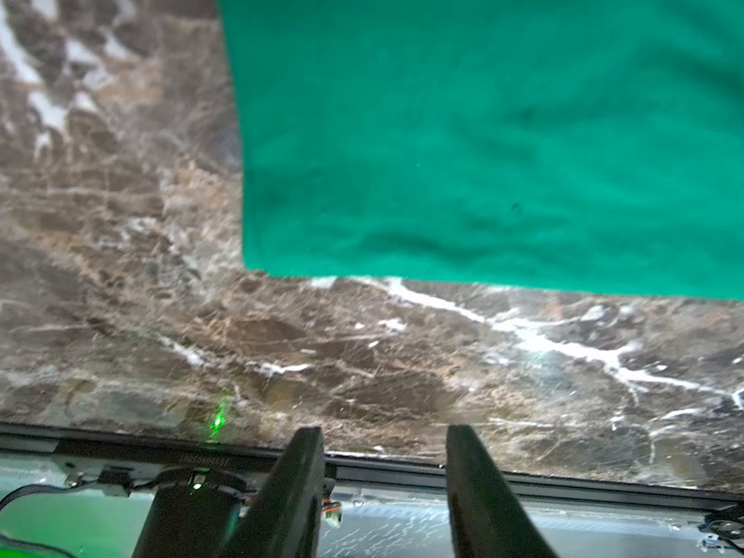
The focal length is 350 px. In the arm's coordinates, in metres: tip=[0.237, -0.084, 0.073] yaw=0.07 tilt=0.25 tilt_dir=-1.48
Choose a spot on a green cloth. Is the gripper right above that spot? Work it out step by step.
Green cloth: pixel (566, 109)
Going straight down, the gripper lands at: (382, 276)
Gap right in the picture ≈ 0.053 m
Gap up in the picture ≈ 0.061 m
Picture right, in the arm's axes = (cos(yaw), sin(yaw)) = (cos(0.07), sin(0.07)) = (0.998, 0.070)
Picture up, in the arm's axes = (-sin(yaw), cos(yaw)) = (-0.070, 0.998)
Move = gap right × picture right + gap up × picture up = 0.053 × (0.998, 0.070) + 0.061 × (-0.070, 0.998) = (0.049, 0.065) m
Target = tip + move = (0.237, -0.084) + (0.049, 0.065) = (0.286, -0.019) m
Length of the move = √(0.049² + 0.065²) = 0.081 m
Lined up (within 0.02 m)? 0.081 ≥ 0.02, so no
